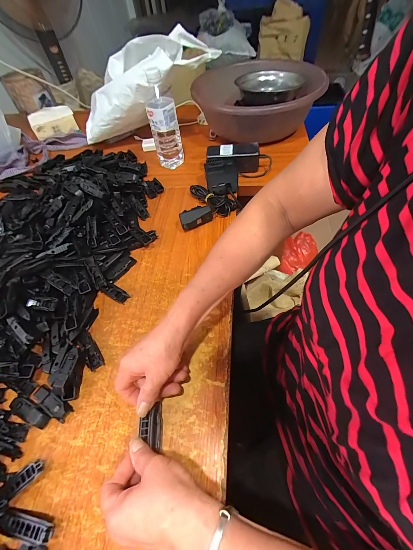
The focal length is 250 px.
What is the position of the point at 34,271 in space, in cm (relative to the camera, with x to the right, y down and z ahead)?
(-30.2, -0.6, 43.7)

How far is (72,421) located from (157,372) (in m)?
0.16

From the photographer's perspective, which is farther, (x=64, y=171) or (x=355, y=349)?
(x=64, y=171)

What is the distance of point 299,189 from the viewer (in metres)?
0.29

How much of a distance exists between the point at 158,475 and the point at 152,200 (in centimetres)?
52.3

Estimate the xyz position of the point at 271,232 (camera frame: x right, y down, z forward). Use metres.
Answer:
(0.088, -0.056, 0.334)

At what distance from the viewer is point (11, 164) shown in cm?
71.2

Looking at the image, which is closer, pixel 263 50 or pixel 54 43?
pixel 54 43

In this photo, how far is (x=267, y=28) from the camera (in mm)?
1759

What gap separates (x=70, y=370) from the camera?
0.36 meters

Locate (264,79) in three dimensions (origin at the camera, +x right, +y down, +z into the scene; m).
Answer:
(0.178, -0.598, 0.763)

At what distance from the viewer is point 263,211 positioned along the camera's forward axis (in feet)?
1.06

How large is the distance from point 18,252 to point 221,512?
49.3 centimetres

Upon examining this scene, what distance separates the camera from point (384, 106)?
18.9 centimetres

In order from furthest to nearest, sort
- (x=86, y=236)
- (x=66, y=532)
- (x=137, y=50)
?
(x=137, y=50), (x=86, y=236), (x=66, y=532)

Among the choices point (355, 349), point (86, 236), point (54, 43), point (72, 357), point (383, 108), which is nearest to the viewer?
point (383, 108)

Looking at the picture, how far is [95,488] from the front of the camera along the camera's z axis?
0.988 ft

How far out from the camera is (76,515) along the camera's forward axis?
0.946 feet

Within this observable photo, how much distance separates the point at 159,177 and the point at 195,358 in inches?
18.64

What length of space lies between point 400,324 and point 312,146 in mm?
226

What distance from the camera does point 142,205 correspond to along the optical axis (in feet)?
1.89

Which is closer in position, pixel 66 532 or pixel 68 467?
pixel 66 532

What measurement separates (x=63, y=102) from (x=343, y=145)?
47.97 inches
